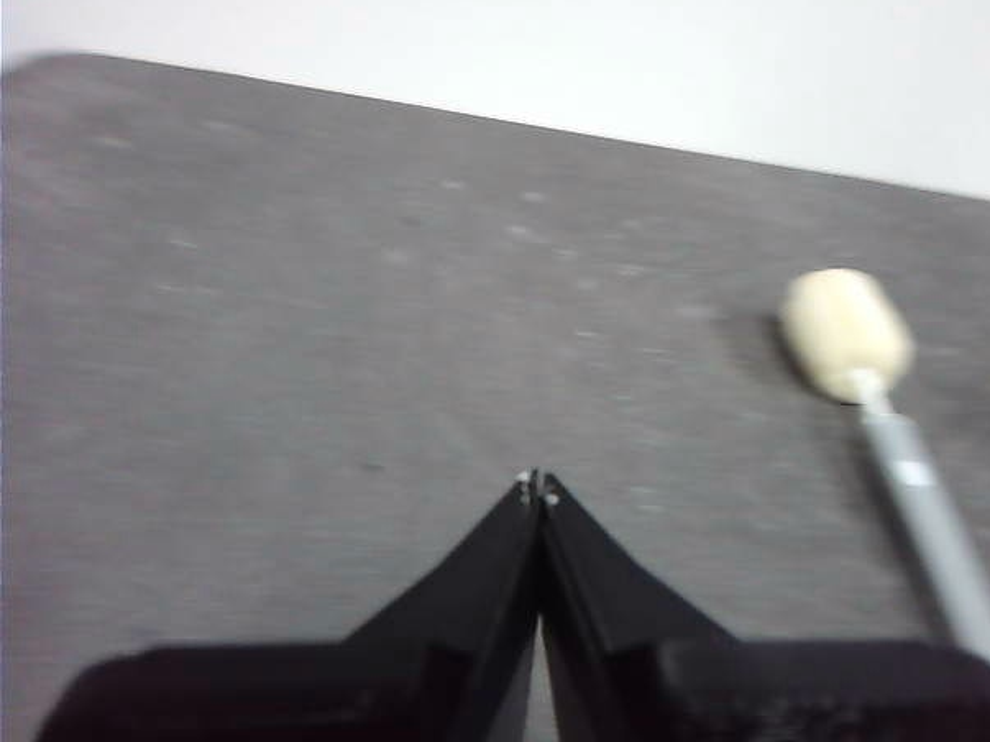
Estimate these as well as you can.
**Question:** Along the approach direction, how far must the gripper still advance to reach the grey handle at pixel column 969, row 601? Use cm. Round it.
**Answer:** 12

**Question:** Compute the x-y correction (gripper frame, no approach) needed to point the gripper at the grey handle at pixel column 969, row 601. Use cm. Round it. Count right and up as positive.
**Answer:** [+16, -12]

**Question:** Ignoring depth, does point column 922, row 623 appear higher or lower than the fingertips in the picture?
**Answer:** lower

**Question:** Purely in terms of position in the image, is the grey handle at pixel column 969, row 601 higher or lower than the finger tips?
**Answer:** lower

